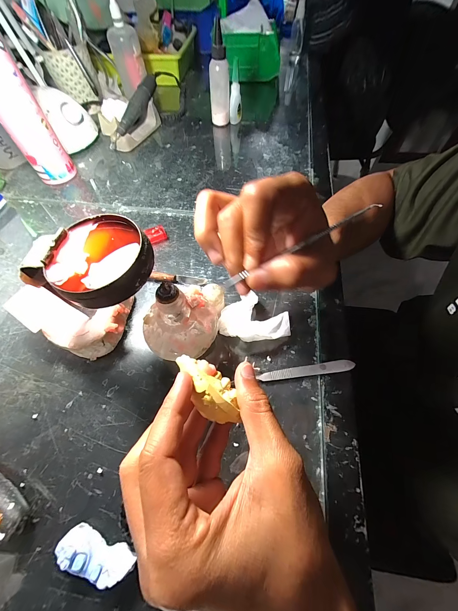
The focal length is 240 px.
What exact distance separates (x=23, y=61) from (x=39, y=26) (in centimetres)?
6.7

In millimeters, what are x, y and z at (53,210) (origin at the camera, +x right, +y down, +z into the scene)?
(-294, -158, 409)

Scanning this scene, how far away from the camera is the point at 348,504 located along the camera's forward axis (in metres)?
0.214

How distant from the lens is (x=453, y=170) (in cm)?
26.2

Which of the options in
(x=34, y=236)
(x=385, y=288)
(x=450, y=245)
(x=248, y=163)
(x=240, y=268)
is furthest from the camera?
(x=385, y=288)

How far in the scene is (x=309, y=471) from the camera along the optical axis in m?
0.226

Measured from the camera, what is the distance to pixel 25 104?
356mm

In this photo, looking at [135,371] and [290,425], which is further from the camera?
[135,371]

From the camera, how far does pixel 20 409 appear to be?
0.258 metres

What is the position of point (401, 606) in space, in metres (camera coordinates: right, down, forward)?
(0.503, 0.875, 0.712)

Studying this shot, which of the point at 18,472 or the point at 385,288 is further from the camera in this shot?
the point at 385,288

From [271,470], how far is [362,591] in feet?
0.543

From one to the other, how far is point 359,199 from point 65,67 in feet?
2.070

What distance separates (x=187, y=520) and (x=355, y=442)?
0.634ft

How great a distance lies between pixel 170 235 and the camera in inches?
14.79

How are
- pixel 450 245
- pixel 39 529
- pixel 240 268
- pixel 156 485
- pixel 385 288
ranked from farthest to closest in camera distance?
pixel 385 288
pixel 450 245
pixel 39 529
pixel 240 268
pixel 156 485

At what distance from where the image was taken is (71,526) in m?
0.207

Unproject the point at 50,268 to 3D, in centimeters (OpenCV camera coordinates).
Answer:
(-12.9, -2.7, 17.7)

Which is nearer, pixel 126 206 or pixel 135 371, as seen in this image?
pixel 135 371

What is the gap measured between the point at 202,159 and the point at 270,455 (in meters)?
0.502

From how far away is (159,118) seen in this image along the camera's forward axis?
0.526 meters

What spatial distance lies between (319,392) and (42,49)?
76.2 centimetres

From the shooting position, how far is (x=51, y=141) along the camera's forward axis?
0.399 metres
